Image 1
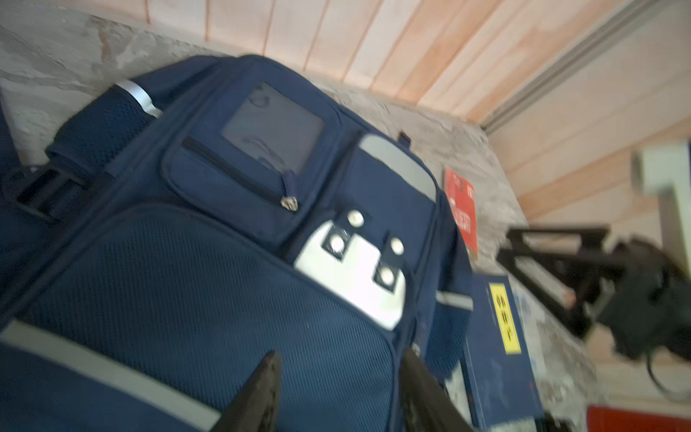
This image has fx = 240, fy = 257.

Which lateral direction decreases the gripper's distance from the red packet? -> Right.
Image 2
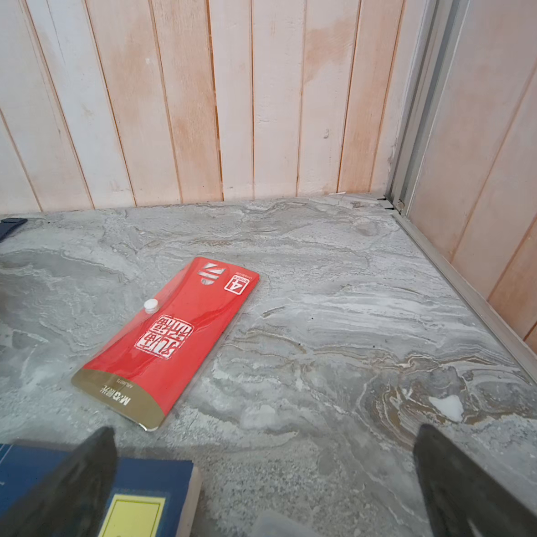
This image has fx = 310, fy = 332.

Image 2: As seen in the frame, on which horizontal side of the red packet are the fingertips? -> Right.
